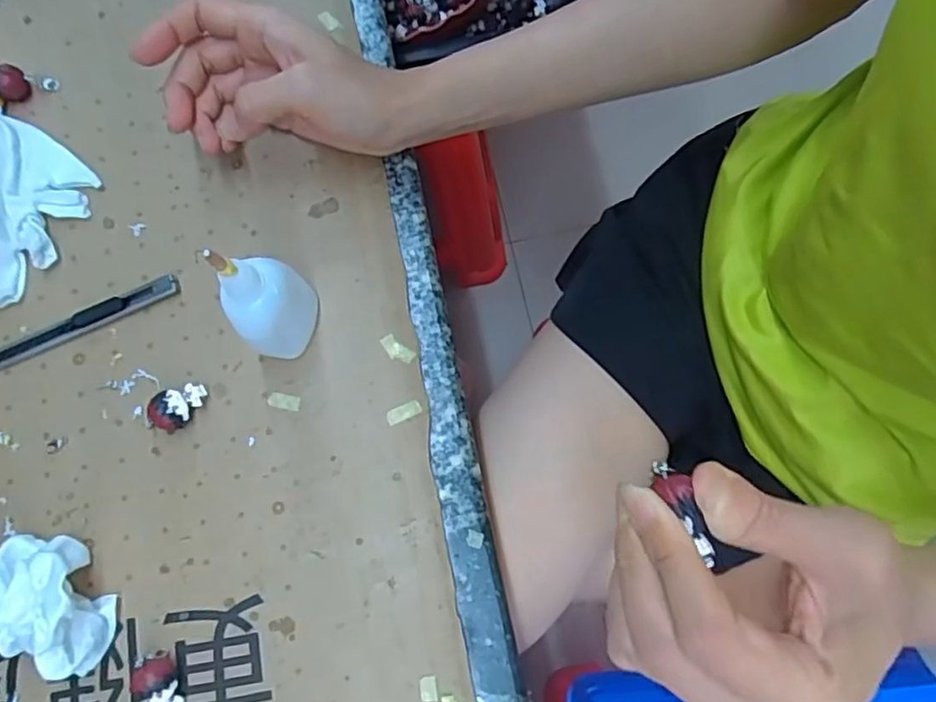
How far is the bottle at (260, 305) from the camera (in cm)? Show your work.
Edges: (220, 304), (319, 304)
Real size: about 4.8 cm
Apparent size = 319 - 220 = 99 px
Focal length: about 650 px
Depth = focal length * real size / apparent size = 650 * 4.8 / 99 = 31.5 cm
